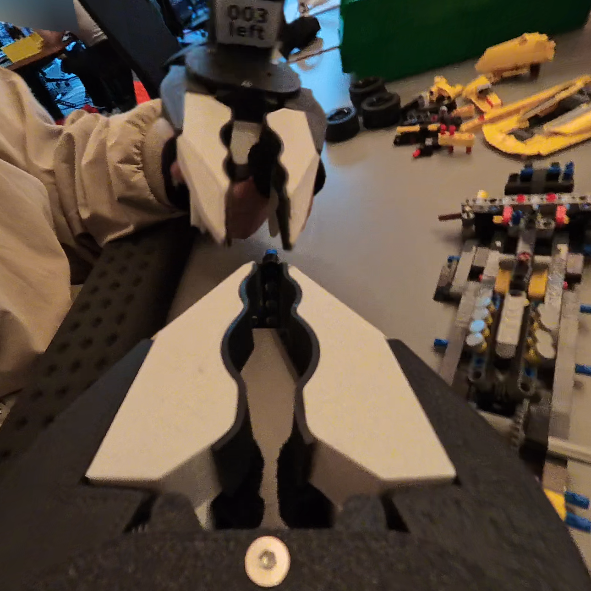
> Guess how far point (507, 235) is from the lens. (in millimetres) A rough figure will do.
It's roughly 264 mm from the lens.
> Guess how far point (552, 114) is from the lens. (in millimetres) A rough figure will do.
It's roughly 361 mm from the lens.
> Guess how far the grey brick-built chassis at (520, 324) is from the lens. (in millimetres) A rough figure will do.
It's roughly 175 mm from the lens.
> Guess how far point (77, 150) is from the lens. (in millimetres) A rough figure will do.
It's roughly 364 mm from the lens.
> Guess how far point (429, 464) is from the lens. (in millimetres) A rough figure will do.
It's roughly 66 mm from the lens.
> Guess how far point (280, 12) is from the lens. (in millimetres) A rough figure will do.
It's roughly 227 mm from the lens.
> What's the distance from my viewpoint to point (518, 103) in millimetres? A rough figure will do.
Approximately 380 mm.
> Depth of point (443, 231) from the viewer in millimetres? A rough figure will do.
Looks like 296 mm.
